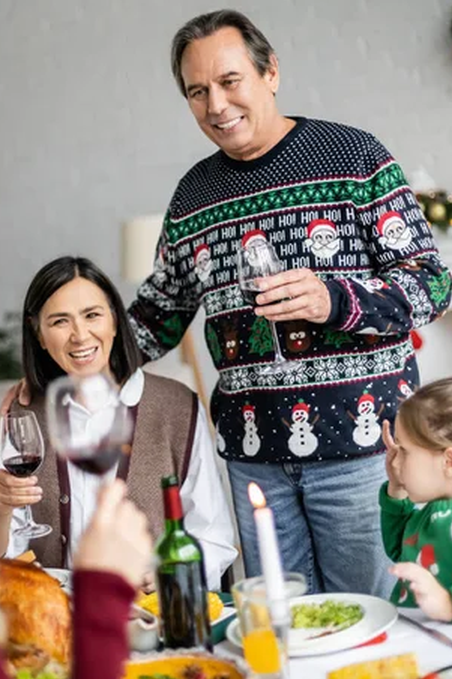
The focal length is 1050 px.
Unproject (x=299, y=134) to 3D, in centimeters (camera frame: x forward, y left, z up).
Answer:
(219, -15, 43)

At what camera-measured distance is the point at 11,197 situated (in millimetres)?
6017

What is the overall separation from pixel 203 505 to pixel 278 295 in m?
0.63

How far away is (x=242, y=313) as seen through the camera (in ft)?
7.09

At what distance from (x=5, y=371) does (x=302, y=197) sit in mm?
4031

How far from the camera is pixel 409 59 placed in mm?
4915

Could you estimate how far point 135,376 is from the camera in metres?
2.36

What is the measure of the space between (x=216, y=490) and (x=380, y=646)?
36.0 inches

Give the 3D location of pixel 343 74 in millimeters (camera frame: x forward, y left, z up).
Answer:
(5061, -567, 1283)

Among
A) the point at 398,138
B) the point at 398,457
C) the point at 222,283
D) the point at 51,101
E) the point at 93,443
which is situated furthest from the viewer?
the point at 51,101

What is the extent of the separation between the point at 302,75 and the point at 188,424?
3.17m

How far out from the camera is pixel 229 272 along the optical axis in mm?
2192

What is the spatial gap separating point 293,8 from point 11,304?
7.56 ft

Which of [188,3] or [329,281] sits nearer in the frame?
[329,281]

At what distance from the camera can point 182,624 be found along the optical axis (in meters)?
1.50

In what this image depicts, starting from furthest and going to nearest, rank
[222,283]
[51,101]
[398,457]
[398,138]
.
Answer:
[51,101], [398,138], [222,283], [398,457]

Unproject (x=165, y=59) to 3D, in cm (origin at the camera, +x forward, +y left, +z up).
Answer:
(554, 32, 148)

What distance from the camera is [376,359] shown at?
2.13m

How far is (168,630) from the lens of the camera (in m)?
1.51

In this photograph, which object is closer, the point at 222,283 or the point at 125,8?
the point at 222,283

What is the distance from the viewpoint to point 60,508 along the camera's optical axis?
2.26 m

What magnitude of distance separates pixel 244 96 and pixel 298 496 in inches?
32.5

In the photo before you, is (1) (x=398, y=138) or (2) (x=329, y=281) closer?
(2) (x=329, y=281)
